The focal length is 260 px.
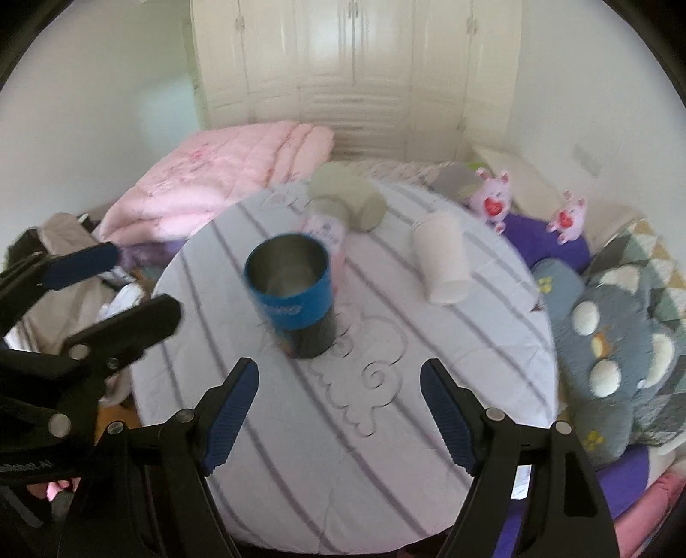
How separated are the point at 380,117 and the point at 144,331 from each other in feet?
6.578

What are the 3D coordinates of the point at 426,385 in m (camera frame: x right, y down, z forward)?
(0.038, 0.039, 0.104)

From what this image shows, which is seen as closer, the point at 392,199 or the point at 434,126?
the point at 392,199

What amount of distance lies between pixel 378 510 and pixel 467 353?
17.7 cm

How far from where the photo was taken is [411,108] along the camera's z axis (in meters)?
1.480

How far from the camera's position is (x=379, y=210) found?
0.355m

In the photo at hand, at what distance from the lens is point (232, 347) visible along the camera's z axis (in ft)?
0.857

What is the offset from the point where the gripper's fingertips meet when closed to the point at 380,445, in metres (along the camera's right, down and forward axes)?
(0.036, 0.093, 0.070)

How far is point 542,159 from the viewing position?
1.083m

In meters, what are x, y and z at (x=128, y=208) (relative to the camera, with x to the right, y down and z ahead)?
(-0.877, -0.363, 0.811)

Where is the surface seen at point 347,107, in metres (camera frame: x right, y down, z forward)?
(0.070, -1.331, 1.538)

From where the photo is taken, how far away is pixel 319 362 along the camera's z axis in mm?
252

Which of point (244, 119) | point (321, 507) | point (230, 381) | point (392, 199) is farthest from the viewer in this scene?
point (244, 119)

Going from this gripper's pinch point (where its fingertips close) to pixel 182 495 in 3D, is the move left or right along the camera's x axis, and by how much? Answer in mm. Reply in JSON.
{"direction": "left", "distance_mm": 38}

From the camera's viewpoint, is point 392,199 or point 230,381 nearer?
point 230,381

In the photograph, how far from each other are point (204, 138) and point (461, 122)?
5.739ft

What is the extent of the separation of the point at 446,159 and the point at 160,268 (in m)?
2.047

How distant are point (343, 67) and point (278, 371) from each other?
6.343 ft

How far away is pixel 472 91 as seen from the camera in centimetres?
126.8

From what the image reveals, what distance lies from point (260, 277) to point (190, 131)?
330.5 centimetres

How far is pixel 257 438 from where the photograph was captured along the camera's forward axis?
0.204 metres

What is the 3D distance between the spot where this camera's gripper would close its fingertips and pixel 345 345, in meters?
0.135

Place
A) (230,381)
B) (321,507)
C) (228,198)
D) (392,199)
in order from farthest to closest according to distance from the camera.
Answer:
(228,198)
(392,199)
(321,507)
(230,381)

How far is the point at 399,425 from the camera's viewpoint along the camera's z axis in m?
0.209

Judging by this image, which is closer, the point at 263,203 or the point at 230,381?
the point at 230,381

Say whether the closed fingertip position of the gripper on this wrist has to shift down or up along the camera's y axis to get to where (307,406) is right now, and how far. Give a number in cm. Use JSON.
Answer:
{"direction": "down", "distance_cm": 6.4}

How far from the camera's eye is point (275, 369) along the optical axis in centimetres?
24.7
